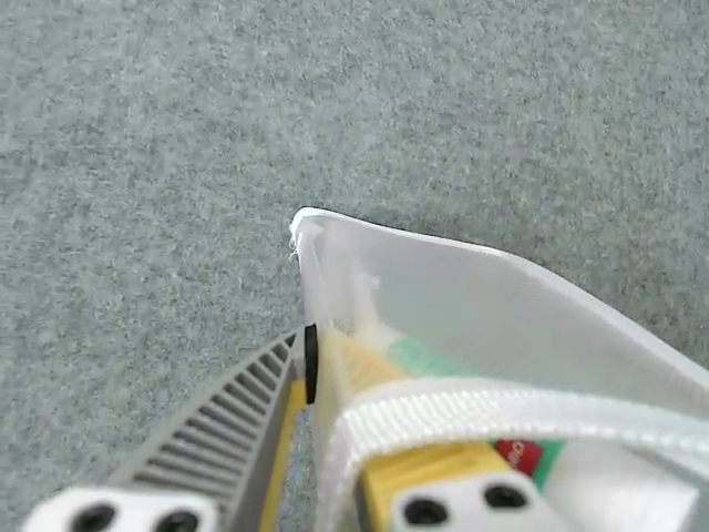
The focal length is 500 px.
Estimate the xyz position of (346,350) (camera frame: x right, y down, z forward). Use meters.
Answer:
(0.001, 0.022, 0.122)

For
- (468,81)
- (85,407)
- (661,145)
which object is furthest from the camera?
(661,145)

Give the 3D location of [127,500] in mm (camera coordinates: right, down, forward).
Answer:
(-30, 33, 70)

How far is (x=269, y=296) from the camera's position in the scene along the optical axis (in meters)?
0.249

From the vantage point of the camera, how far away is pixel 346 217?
0.848ft

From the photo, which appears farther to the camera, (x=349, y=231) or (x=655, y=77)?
(x=655, y=77)

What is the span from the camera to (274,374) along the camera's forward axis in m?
0.115

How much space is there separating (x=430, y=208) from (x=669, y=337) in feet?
0.554

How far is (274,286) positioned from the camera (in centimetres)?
24.9

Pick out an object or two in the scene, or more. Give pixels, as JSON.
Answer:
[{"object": "pouch", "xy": [465, 321]}]

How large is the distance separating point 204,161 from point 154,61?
0.052 metres

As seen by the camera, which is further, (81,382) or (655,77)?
(655,77)

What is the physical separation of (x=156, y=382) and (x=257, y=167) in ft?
0.369

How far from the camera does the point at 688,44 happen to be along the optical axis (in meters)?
0.314

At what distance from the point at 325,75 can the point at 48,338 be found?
18.1 cm

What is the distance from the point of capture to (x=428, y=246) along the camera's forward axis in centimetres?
26.6

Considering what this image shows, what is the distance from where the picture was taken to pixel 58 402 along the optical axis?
22.5 cm

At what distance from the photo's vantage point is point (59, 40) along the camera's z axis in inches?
9.08
